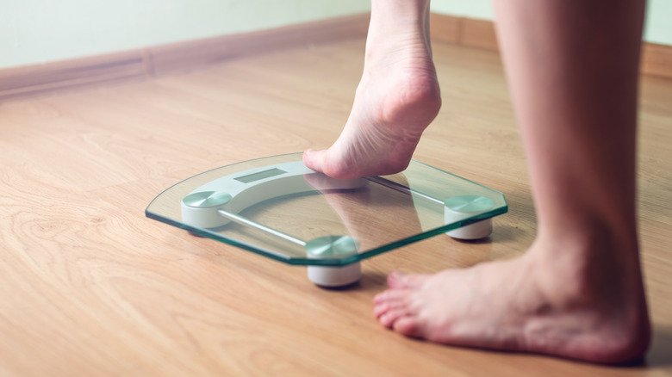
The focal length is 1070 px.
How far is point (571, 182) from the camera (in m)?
0.839
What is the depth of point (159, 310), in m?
0.977
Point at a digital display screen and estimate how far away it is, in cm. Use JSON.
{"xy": [260, 176], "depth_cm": 119.9}
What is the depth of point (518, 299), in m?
0.898
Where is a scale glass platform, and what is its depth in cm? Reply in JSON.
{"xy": [326, 213], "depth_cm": 112.2}
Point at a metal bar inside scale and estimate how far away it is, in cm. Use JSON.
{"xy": [260, 227], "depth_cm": 106.6}
